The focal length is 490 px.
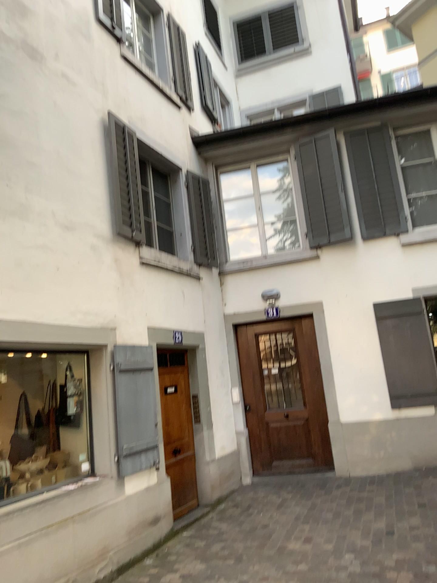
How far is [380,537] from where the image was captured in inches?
162

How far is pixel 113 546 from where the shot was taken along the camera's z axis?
4246 mm

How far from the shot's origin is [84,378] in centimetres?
464

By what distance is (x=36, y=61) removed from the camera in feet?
14.3

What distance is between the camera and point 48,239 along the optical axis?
4156 mm

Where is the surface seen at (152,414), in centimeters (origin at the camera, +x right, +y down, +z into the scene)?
(-68, 126, 493)

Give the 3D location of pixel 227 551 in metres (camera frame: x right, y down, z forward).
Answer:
(0.07, 2.32, 4.31)

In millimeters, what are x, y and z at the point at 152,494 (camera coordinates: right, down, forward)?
(-669, 2042, 4859)

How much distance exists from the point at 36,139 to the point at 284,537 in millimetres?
4207

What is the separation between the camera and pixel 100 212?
4.92 meters

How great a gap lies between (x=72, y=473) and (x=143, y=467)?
74cm

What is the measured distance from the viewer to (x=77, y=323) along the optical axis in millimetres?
4289

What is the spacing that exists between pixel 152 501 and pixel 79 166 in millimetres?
3390

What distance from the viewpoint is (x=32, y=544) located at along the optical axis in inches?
136

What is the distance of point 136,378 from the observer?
15.8ft
